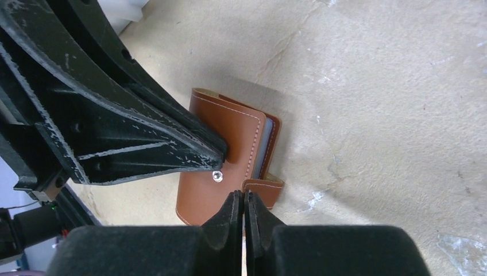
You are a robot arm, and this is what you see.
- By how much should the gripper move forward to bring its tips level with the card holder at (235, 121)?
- 3.7 centimetres
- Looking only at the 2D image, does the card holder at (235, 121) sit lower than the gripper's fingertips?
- no
